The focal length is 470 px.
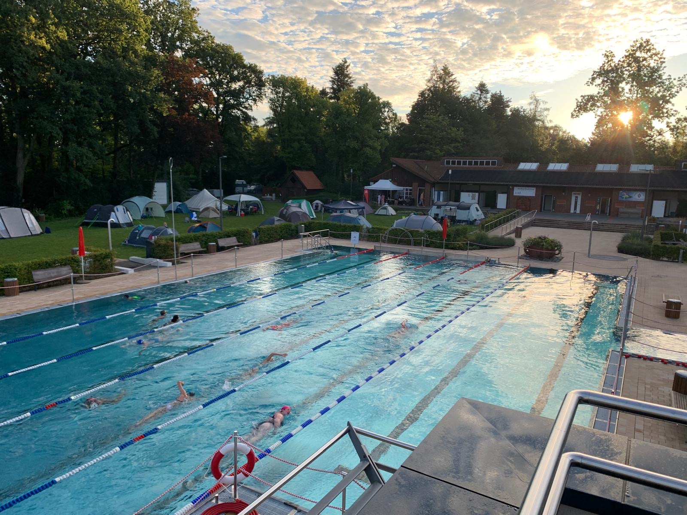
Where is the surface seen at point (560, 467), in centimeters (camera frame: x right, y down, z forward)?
(83, 80, 177)

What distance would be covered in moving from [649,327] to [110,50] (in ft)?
125

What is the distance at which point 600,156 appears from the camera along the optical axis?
5412 centimetres

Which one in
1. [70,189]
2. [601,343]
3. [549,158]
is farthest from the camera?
[549,158]

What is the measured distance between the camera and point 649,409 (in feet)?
6.45

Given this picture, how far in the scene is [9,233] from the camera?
93.3ft

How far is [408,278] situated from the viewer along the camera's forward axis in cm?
2203

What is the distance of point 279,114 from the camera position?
207ft

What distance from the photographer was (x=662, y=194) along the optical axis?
4019 cm

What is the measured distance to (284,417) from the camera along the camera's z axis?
33.0ft

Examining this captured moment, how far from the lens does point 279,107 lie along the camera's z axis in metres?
64.4

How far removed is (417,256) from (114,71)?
26446 millimetres

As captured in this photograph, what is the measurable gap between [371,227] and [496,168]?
23.3 meters

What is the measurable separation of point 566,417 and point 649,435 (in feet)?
26.5

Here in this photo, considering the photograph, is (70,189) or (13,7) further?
(70,189)

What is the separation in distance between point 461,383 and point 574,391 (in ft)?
32.4

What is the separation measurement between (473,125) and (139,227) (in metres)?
51.5

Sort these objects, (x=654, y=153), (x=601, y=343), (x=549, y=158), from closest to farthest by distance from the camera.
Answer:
1. (x=601, y=343)
2. (x=654, y=153)
3. (x=549, y=158)

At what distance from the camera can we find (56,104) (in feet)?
108

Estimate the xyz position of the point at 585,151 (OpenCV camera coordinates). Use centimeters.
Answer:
(2919, -1277, 5612)

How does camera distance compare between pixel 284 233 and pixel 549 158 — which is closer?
pixel 284 233

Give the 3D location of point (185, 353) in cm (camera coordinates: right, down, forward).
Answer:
(-447, 272, 1317)

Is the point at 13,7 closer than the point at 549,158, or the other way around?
the point at 13,7
